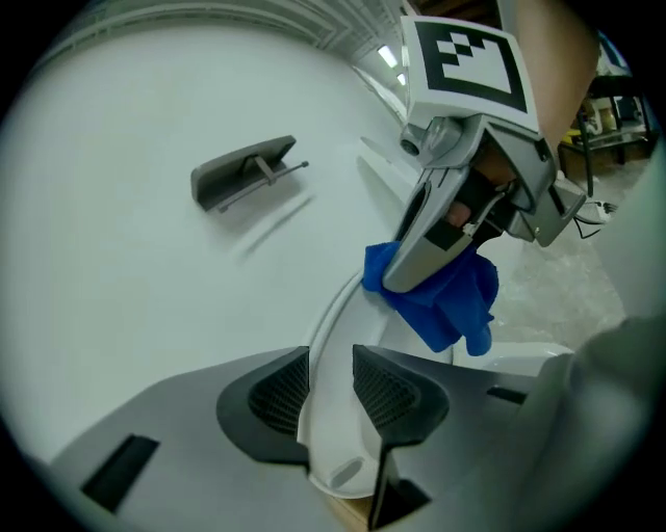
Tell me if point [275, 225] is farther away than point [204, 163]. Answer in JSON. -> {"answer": true}
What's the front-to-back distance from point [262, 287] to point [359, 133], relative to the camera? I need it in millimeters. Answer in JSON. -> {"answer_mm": 483}
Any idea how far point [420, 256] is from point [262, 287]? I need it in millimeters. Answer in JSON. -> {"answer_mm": 339}
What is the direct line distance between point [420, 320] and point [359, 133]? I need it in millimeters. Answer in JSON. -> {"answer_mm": 1154}
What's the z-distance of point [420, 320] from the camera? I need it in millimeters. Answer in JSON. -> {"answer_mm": 137}
